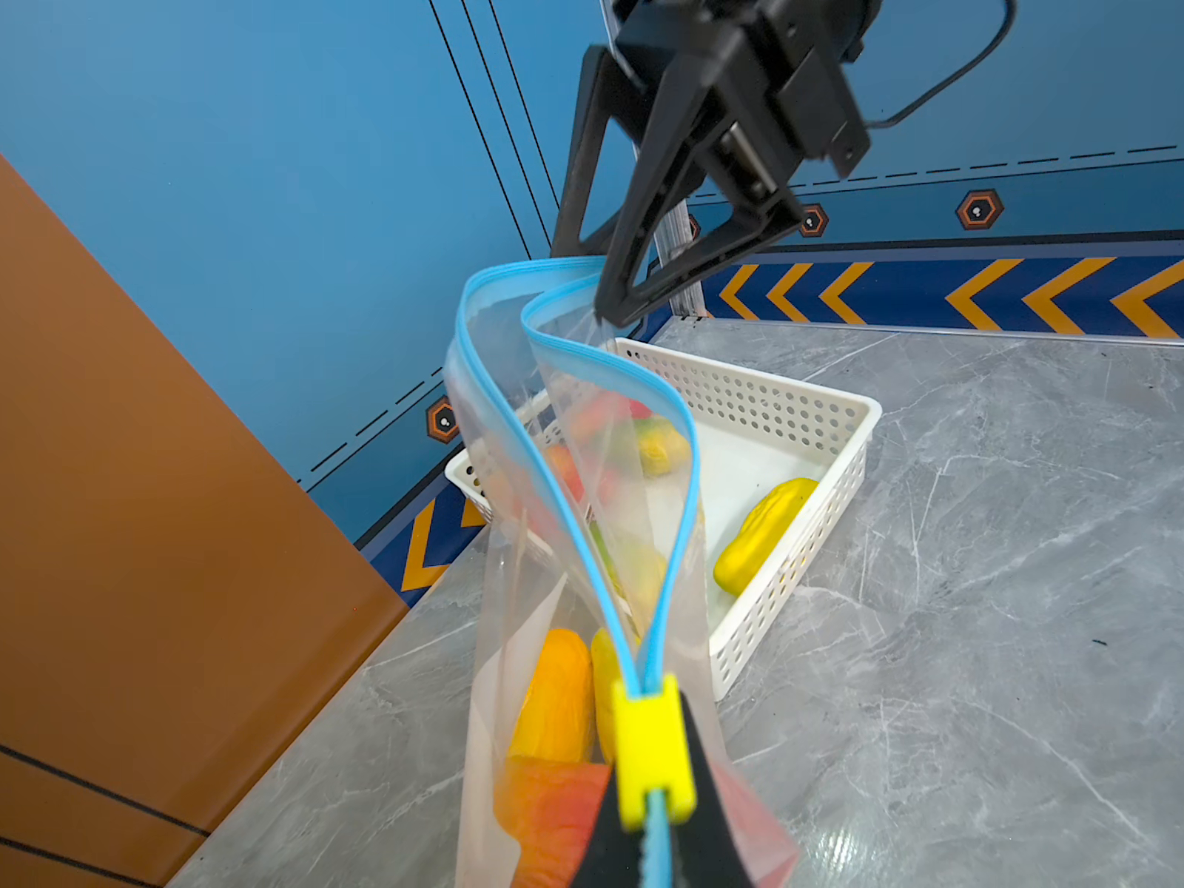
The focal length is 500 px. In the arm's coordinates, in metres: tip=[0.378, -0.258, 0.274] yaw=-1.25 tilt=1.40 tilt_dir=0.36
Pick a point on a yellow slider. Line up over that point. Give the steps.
Yellow slider: at (653, 756)
Spot straight below the gripper: (664, 717)
Error right in the image ≈ 0.003 m
Error up in the image ≈ -0.014 m
Image right, in the arm's axes = (cos(yaw), sin(yaw)) = (cos(-1.25), sin(-1.25)) = (0.315, -0.949)
Image up, in the arm's axes = (-sin(yaw), cos(yaw)) = (0.949, 0.315)
Move = error right × image right + error up × image up = 0.003 × (0.315, -0.949) + (-0.014) × (0.949, 0.315) = (-0.012, -0.007) m
New position = tip + move = (0.378, -0.258) + (-0.012, -0.007) = (0.366, -0.265) m
Distance to move = √((-0.012)² + (-0.007)²) = 0.014 m
Lined up already (within 0.02 m)? 0.014 < 0.02, so yes
